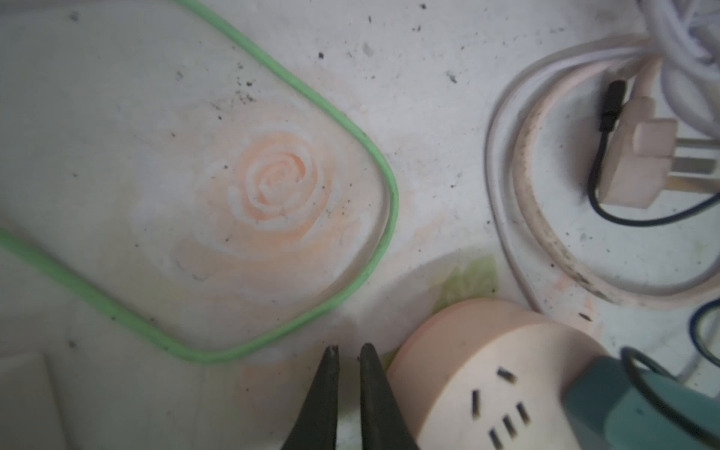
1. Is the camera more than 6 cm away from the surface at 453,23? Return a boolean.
True
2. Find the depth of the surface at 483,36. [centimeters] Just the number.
11.6
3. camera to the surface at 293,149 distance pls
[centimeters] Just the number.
9.6
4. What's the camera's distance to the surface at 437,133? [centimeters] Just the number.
11.0
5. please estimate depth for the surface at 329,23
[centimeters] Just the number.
10.0
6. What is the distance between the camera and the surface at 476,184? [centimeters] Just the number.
11.5
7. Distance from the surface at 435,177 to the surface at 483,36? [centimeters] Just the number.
6.7
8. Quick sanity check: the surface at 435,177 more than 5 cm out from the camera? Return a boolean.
True
